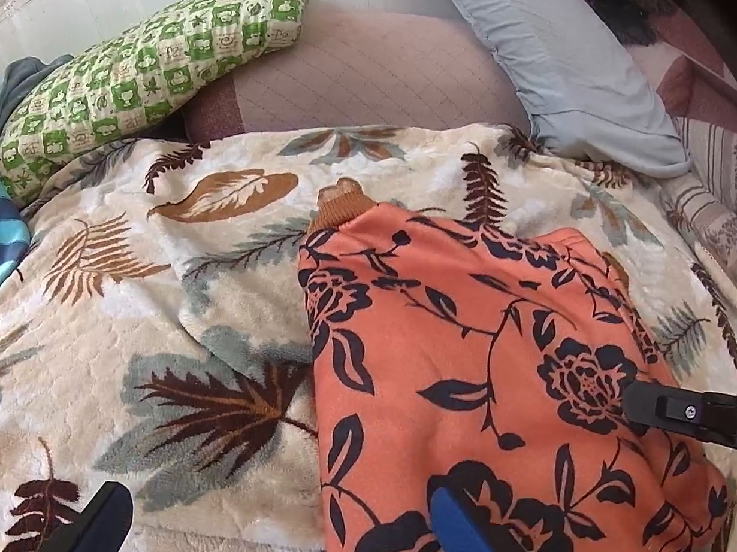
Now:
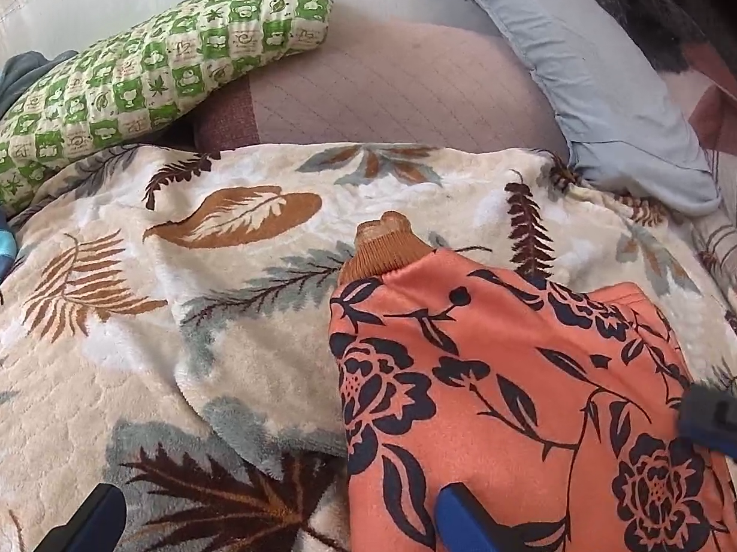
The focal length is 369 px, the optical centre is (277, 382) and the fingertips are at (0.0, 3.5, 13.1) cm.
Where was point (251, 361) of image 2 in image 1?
[239, 300]
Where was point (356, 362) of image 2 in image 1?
[315, 284]
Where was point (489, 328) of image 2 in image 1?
[427, 261]
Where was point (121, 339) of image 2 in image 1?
[133, 295]
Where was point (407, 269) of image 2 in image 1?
[357, 219]
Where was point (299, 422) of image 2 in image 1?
[276, 337]
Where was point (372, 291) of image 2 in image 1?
[329, 237]
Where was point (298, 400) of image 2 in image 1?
[276, 326]
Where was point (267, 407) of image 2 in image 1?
[251, 331]
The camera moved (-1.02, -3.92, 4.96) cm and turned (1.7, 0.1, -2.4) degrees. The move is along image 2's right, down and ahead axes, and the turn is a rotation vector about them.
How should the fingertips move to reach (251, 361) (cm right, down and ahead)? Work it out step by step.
In image 1: (239, 300)
Lens distortion: small
Without the rotation = (239, 300) rotated by (-1.7, -0.1, 2.4) degrees = (242, 310)
Disparity in y = 310 − 361 = -51 px
Pixels from centre = 310 − 382 = -72 px
Depth = (focal length × move down − pixels from centre × move ahead) / disparity = (369 × (-3.92) − (-72) × 4.96) / (-51) = (-1446.48 − (-357.12)) / (-51) = -1089.36 / (-51) = 21.4 cm
Right of the camera = (x − centre x) × depth / focal length = (251 − 277) × 21.4 / 369 = -1.5 cm
Down from the camera = (y − centre y) × depth / focal length = (361 − 382) × 21.4 / 369 = -1.2 cm
Offset = (right, down, depth) − fingertips = (-1.5, -1.2, 21.4) − (0.0, 3.5, 13.1) = (-1.5, -4.7, 8.3) cm
Between the fingers? no
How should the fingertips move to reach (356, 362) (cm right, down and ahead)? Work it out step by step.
In image 1: (315, 284)
Lens distortion: small
Without the rotation = (315, 284) rotated by (-1.7, -0.1, 2.4) degrees = (318, 297)
Disparity in y = 297 − 362 = -65 px
Pixels from centre = 297 − 382 = -85 px
Depth = (focal length × move down − pixels from centre × move ahead) / disparity = (369 × (-3.92) − (-85) × 4.96) / (-65) = (-1446.48 − (-421.6)) / (-65) = -1024.88 / (-65) = 15.8 cm
Right of the camera = (x − centre x) × depth / focal length = (356 − 277) × 15.8 / 369 = 3.4 cm
Down from the camera = (y − centre y) × depth / focal length = (362 − 382) × 15.8 / 369 = -0.9 cm
Offset = (right, down, depth) − fingertips = (3.4, -0.9, 15.8) − (0.0, 3.5, 13.1) = (3.4, -4.4, 2.7) cm
Between the fingers? no
